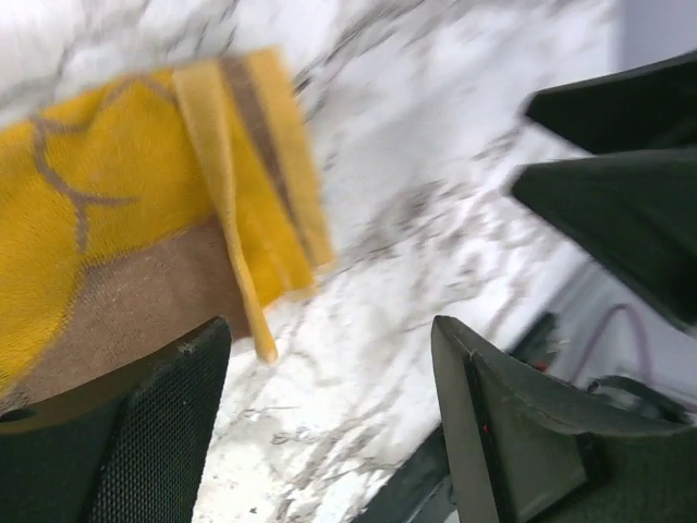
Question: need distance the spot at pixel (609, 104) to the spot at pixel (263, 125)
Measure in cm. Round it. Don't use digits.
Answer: Sixteen centimetres

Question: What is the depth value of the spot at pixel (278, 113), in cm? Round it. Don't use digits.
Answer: Twenty-one centimetres

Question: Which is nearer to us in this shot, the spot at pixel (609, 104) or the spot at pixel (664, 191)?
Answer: The spot at pixel (664, 191)

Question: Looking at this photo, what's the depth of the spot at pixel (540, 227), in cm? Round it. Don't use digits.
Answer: Forty-three centimetres

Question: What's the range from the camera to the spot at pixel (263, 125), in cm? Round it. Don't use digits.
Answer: Twenty-one centimetres

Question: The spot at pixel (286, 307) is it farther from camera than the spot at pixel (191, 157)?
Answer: Yes

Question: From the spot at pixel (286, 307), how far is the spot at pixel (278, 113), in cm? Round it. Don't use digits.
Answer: Ten centimetres

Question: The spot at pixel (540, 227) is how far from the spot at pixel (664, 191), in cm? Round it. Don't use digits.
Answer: Thirty centimetres

